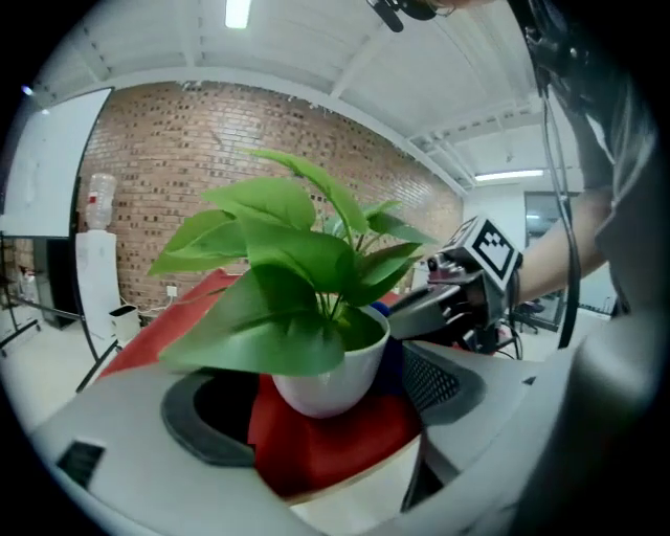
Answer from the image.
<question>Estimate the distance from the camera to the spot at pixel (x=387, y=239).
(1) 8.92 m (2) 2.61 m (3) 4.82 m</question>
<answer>(2) 2.61 m</answer>
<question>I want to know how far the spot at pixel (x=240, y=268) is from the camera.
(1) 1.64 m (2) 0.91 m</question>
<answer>(1) 1.64 m</answer>
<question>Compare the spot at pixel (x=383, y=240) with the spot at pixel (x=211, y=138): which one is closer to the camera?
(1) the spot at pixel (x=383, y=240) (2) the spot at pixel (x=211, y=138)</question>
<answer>(2) the spot at pixel (x=211, y=138)</answer>
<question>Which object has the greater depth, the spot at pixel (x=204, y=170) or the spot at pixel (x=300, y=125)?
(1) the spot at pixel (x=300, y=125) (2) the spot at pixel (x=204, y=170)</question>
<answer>(1) the spot at pixel (x=300, y=125)</answer>
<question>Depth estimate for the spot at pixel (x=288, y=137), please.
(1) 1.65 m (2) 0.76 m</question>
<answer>(1) 1.65 m</answer>
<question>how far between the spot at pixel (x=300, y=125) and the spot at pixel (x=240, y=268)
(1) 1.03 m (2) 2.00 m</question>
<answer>(2) 2.00 m</answer>
